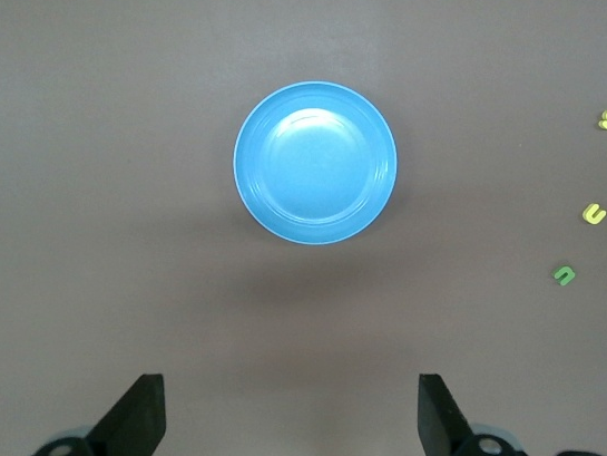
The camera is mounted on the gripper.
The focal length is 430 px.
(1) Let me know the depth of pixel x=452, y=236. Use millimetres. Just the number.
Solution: 570
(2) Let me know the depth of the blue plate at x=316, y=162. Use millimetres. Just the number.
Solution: 538
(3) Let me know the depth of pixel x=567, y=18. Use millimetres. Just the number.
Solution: 506
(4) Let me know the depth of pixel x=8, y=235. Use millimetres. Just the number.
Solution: 565
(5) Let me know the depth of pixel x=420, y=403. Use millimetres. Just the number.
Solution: 153
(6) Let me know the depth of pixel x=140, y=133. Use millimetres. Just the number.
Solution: 535
